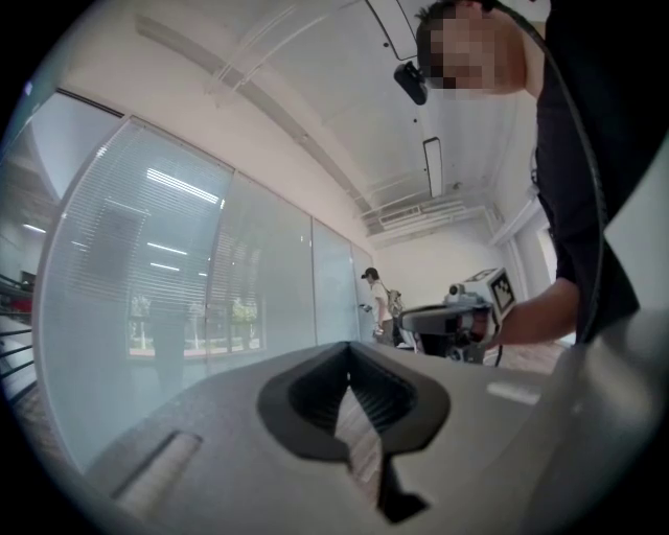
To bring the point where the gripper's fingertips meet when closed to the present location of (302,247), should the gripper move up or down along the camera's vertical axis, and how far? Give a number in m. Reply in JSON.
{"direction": "up", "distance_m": 0.241}

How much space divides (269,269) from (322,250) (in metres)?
0.825

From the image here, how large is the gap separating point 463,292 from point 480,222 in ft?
12.006

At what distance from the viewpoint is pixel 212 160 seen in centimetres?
92.3

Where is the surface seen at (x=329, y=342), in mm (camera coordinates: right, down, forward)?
(-106, 872, 1663)

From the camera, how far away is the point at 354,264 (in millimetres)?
2635

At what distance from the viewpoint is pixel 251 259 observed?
1125mm

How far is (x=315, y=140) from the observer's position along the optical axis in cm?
187.6

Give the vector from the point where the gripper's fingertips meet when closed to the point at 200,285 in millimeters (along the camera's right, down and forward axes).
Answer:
(-857, 76, 668)

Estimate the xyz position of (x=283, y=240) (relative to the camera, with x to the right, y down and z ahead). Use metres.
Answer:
(-0.528, -0.227, 1.448)

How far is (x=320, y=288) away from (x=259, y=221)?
0.946 meters

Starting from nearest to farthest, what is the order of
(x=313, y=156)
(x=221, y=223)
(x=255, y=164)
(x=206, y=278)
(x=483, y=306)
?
(x=483, y=306)
(x=206, y=278)
(x=221, y=223)
(x=255, y=164)
(x=313, y=156)

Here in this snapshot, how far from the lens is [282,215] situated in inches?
59.09

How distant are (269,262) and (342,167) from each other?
2.057 meters

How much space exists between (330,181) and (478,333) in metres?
2.914

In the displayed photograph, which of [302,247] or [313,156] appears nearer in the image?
[302,247]

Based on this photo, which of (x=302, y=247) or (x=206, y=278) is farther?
(x=302, y=247)

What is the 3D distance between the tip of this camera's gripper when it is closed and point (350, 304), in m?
2.195

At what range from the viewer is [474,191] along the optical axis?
236.1 centimetres

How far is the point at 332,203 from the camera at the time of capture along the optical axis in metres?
2.479

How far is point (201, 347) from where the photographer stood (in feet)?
2.259

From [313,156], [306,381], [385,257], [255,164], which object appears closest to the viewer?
[306,381]

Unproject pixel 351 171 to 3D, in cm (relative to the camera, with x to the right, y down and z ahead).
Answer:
(21.4, -159.5, 248.0)

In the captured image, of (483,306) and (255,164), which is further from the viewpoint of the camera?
(255,164)

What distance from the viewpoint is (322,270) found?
6.097ft

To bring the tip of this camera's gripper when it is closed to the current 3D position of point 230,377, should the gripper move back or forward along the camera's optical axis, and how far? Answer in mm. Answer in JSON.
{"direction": "back", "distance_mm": 55}

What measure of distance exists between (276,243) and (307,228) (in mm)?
533
